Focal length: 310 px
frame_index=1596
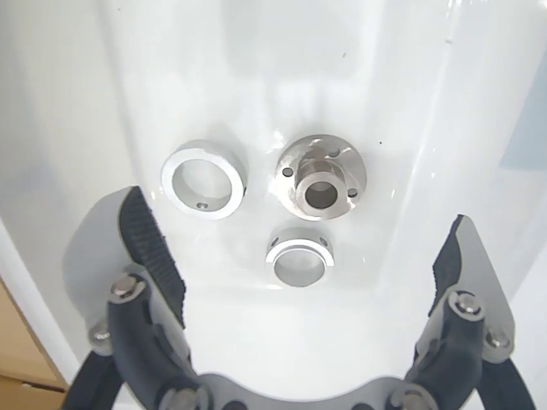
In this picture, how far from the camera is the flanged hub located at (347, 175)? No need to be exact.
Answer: 0.18 m.
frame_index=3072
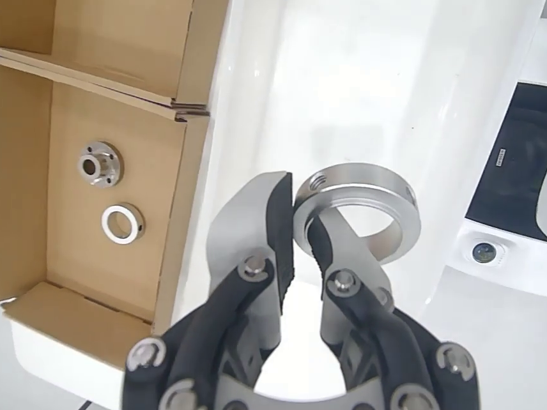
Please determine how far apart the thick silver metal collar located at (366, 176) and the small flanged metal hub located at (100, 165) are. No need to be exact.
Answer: 0.34 m.
